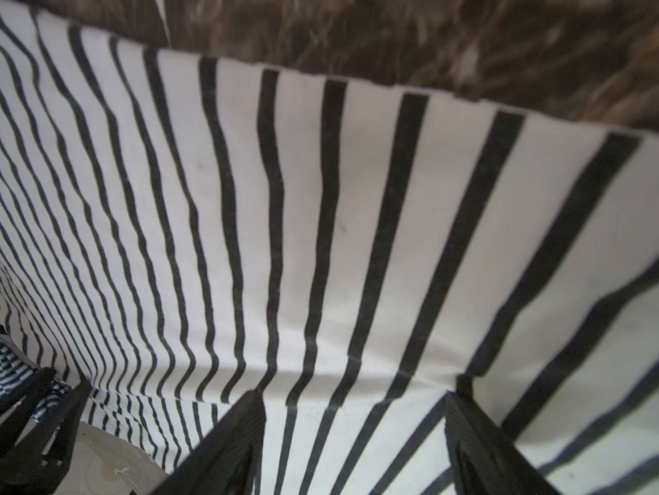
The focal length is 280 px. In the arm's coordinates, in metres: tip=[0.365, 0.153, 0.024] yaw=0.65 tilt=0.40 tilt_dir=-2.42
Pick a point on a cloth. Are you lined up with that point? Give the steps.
Cloth: at (230, 227)
Going straight down, the gripper lands at: (368, 375)
Gap right in the picture ≈ -0.056 m
Gap up in the picture ≈ 0.047 m
Picture right, in the arm's axes = (cos(yaw), sin(yaw)) = (cos(0.65), sin(0.65)) = (0.796, 0.605)
Picture up, in the arm's axes = (-sin(yaw), cos(yaw)) = (-0.605, 0.796)
Move = gap right × picture right + gap up × picture up = -0.056 × (0.796, 0.605) + 0.047 × (-0.605, 0.796) = (-0.073, 0.004) m
New position = tip + move = (0.365, 0.153) + (-0.073, 0.004) = (0.292, 0.157) m
Distance to move = √((-0.073)² + 0.004²) = 0.073 m
Lined up (within 0.02 m)? 0.073 ≥ 0.02, so no
